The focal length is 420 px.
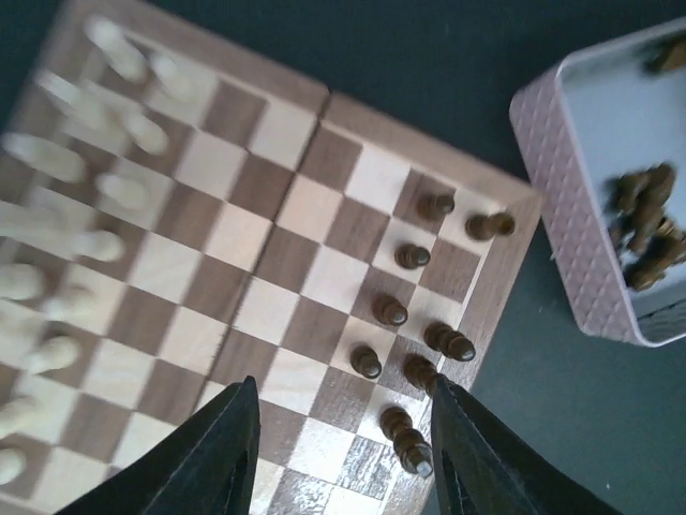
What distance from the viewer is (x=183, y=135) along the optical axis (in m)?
0.227

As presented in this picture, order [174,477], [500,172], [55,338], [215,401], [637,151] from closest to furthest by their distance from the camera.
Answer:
[174,477]
[215,401]
[55,338]
[500,172]
[637,151]

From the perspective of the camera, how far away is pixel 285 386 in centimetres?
23.3

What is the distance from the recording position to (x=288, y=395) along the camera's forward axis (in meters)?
0.233

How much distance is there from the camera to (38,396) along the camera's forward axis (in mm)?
217

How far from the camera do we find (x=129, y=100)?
223mm

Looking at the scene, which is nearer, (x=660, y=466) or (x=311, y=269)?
(x=311, y=269)

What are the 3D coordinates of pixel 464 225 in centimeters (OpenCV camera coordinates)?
(7.1, -2.0, 24.7)

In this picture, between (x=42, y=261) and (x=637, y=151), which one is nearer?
(x=42, y=261)

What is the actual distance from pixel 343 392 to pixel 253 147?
0.145 meters

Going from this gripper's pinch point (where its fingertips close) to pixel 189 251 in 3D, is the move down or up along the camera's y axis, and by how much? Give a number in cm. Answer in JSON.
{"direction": "up", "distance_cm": 3.8}

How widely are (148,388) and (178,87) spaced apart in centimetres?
16.1

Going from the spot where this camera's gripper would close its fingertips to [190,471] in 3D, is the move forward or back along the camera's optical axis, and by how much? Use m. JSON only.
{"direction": "back", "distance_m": 0.038}

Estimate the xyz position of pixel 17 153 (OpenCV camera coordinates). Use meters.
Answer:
(-0.142, -0.046, 0.181)

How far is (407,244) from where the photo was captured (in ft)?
0.794

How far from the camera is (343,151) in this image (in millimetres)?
238

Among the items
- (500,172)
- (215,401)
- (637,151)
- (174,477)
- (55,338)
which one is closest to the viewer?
(174,477)

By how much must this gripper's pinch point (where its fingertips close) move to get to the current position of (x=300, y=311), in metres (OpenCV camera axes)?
(-0.025, -0.005, 0.138)

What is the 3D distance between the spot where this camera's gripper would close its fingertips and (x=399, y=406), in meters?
0.158

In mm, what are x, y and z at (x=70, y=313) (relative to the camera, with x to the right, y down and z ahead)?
(-143, 28, 218)

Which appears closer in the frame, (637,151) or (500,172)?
(500,172)

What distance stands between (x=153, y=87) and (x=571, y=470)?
1.158 ft

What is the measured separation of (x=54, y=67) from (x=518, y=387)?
0.332m

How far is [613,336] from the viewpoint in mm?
251

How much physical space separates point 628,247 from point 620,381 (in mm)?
93

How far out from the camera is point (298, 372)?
0.767ft

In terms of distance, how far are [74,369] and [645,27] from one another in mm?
422
